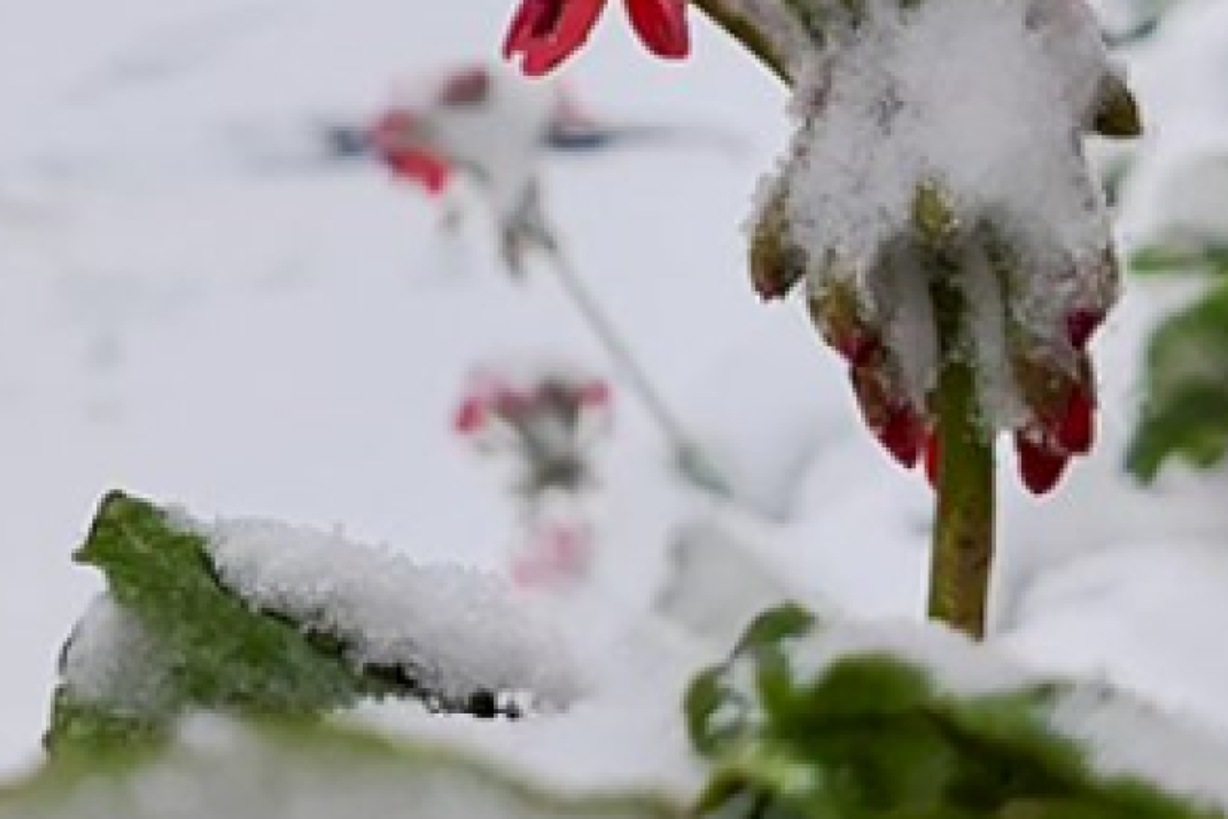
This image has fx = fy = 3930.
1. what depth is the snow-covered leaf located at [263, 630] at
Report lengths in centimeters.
The snow-covered leaf located at [263, 630] sits about 31.6 cm away.
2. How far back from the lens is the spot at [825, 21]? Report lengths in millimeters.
About 344 mm.
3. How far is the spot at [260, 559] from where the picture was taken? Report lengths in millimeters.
I'd estimate 319 mm.
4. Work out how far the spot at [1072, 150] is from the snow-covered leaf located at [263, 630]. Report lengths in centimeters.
Roughly 8.0 cm in a straight line.
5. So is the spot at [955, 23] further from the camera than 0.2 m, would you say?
yep
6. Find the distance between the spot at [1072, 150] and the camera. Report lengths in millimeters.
About 337 mm from the camera.
